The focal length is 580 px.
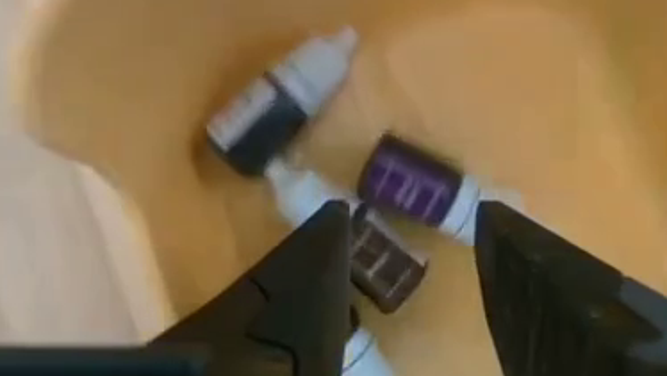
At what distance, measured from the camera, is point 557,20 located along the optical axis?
0.163m

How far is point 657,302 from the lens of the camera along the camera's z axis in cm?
6.8

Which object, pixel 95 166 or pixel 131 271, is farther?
pixel 131 271

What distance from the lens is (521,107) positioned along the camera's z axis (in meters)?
0.166

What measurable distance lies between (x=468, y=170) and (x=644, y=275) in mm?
59

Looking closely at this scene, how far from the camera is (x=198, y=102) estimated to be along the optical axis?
0.470 feet

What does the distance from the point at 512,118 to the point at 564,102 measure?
16 mm

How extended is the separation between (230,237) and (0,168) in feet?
0.231

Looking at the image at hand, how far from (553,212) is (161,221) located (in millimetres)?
108

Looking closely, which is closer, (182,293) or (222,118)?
(182,293)

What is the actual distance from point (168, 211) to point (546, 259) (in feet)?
0.275

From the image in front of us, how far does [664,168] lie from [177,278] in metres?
0.131

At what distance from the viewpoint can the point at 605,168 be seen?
165 millimetres

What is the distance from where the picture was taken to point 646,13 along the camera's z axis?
5.50 inches

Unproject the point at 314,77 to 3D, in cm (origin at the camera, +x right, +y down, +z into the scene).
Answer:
(-0.5, -2.9, 15.0)

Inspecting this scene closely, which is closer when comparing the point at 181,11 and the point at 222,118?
the point at 181,11

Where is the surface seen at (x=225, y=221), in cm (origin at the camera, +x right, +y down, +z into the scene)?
(-2.9, 0.9, 15.8)

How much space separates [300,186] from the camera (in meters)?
0.154

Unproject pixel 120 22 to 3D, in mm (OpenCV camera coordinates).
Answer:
(-39, -30, 104)

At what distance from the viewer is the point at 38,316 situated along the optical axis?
0.548ft

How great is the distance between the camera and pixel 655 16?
0.453ft
